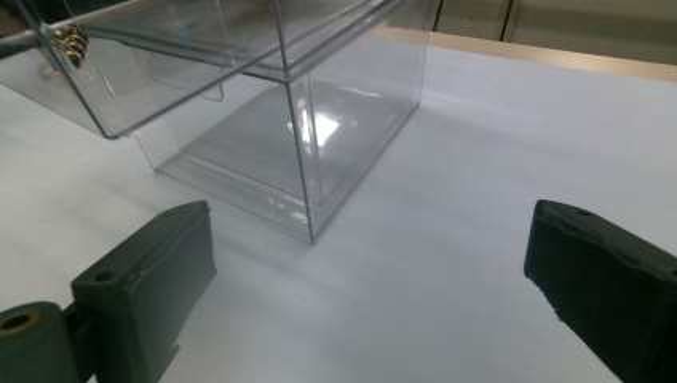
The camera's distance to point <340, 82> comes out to 7.3 in.
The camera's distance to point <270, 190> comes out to 9.9 in.
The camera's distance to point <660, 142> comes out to 10.5 in.
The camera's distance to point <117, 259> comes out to 2.5 in.
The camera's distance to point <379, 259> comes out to 8.1 in.
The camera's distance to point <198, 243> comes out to 3.2 in.
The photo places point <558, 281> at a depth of 3.2 in.
